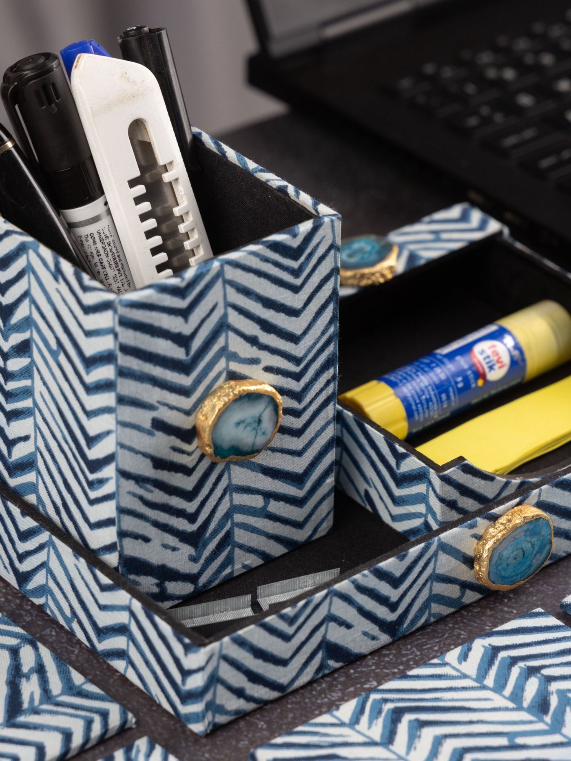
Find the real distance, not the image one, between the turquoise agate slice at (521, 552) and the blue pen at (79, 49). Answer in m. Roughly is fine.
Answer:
0.22 m
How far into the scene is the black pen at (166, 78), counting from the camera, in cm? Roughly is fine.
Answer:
50 cm
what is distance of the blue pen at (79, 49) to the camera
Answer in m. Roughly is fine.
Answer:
0.48 m
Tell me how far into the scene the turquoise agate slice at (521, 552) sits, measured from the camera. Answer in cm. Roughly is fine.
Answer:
50 cm
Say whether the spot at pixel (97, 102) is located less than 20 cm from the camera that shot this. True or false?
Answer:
false
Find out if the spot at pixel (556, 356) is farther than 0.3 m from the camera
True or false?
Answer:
true
